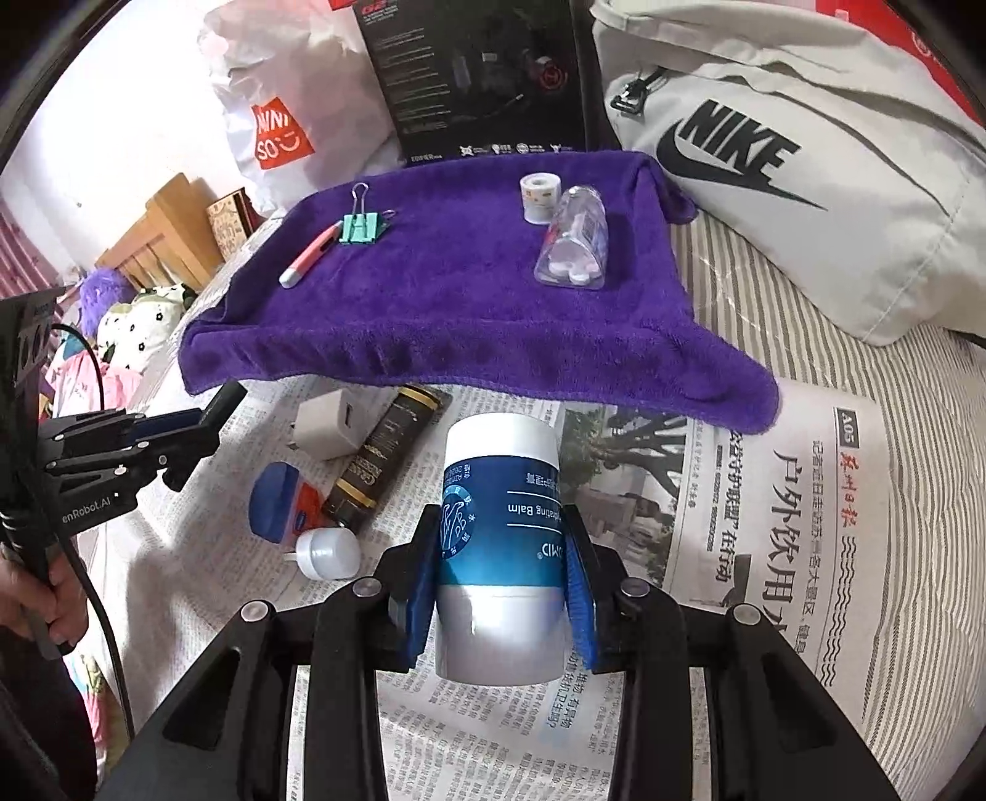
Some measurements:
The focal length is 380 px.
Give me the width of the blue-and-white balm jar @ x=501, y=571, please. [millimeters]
32 mm.
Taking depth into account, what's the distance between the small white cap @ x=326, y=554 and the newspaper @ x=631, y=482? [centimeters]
12.9 cm.
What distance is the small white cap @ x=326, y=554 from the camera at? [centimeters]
13.6 cm.
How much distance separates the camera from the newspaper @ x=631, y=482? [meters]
0.149 m.
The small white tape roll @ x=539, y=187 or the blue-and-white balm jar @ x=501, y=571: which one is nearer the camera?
The blue-and-white balm jar.
